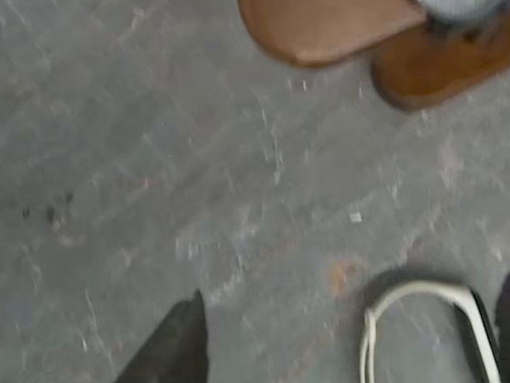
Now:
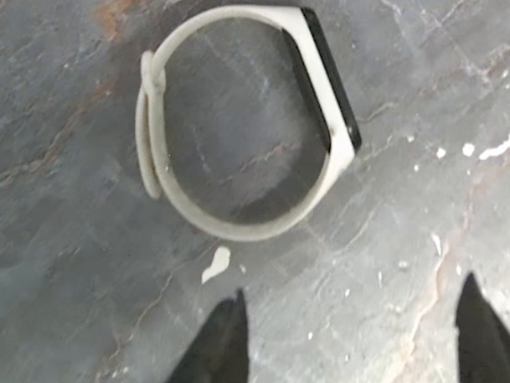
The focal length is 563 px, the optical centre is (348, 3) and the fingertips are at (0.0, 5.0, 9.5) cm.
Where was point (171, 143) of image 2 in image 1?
[376, 382]
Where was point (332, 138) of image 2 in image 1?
out of view
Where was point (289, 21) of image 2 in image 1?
[463, 300]
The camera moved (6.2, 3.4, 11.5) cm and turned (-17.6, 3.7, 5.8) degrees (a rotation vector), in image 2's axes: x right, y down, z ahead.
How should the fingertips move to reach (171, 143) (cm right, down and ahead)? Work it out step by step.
Match in image 1: (376, 382)
Lens distortion: small
Without the rotation = (376, 382) rotated by (17.6, -3.7, -5.8) degrees = (363, 165)
Parallax in x = 363 - 171 = 192 px
Pixels from centre = 363 - 348 = 15 px
Depth = (focal length * move right - pixels from centre * move ahead) / parallax = (563 * 6.2 - 15 * 11.5) / 192 = (3490.6 - 172.5) / 192 = 3318.1 / 192 = 17.3 cm
Right of the camera: about -5.4 cm
Down from the camera: about 4.0 cm
From the fingertips = (right, down, depth) - fingertips = (-5.4, 4.0, 17.3) - (0.0, 5.0, 9.5) = (-5.4, -1.0, 7.8) cm
Would closing now pinch that exact spot? no
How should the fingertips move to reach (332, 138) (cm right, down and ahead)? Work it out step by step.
Match in image 1: out of view, so can't triangulate
Estimated depth: about 16.9 cm
Right of the camera: about -0.5 cm
Down from the camera: about 3.8 cm
From the fingertips = (right, down, depth) - fingertips = (-0.5, 3.8, 16.9) - (0.0, 5.0, 9.5) = (-0.5, -1.2, 7.4) cm
Would closing now pinch that exact spot? no
